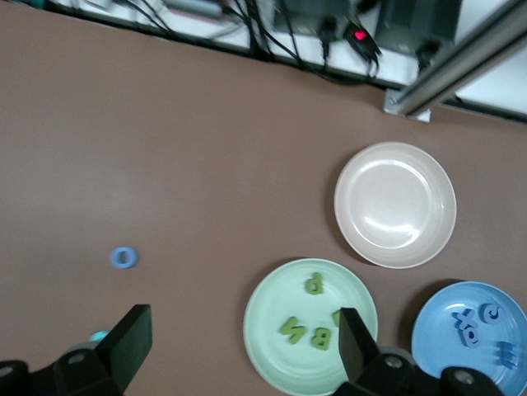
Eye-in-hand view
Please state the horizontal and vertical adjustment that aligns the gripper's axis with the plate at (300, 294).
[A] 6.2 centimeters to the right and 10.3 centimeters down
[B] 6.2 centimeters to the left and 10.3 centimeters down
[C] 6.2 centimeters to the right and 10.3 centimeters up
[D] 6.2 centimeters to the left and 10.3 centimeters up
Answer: [A] 6.2 centimeters to the right and 10.3 centimeters down
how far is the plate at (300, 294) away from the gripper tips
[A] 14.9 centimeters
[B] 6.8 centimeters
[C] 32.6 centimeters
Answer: [C] 32.6 centimeters
